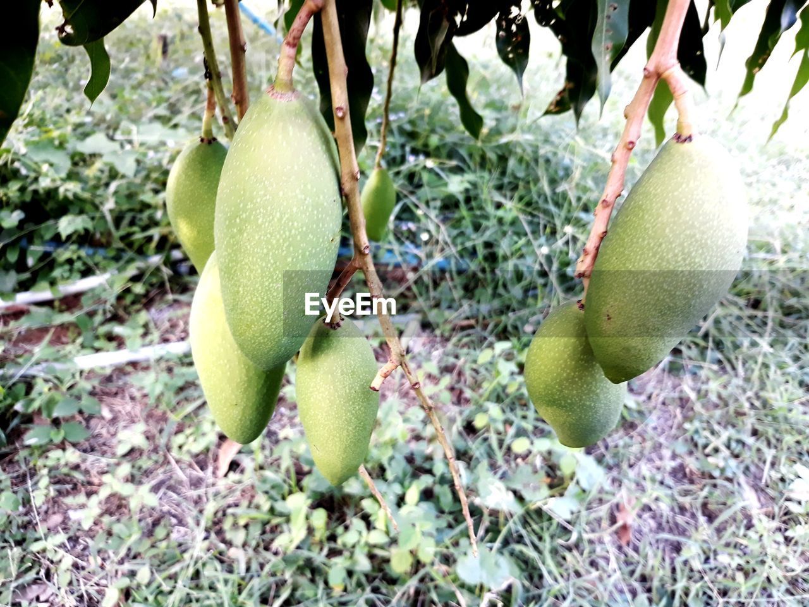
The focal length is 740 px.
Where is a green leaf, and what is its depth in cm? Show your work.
Pixel: (460, 91)
Endpoints: (448, 45), (476, 138)
Apparent size = √((476 − 448)² + (138 − 45)²) = 97 px
Actual size ≈ 6.8 cm
Depth = focal length × actual size ÷ apparent size = 740 × 6.8 ÷ 97 = 51.9 cm
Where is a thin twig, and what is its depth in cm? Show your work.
Pixel: (378, 496)
Endpoints: (360, 466), (398, 532)
Apparent size = √((398 − 360)² + (532 − 466)²) = 76 px
Actual size ≈ 4.2 cm
Depth = focal length × actual size ÷ apparent size = 740 × 4.2 ÷ 76 = 40.9 cm
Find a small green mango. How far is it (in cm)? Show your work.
Pixel: (277, 225)
Endpoints: (265, 368), (286, 94)
Apparent size = √((286 − 265)² + (368 − 94)²) = 275 px
Actual size ≈ 11.5 cm
Depth = focal length × actual size ÷ apparent size = 740 × 11.5 ÷ 275 = 30.9 cm
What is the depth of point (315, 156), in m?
0.313
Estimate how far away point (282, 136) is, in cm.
30.7
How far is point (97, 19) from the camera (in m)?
0.330
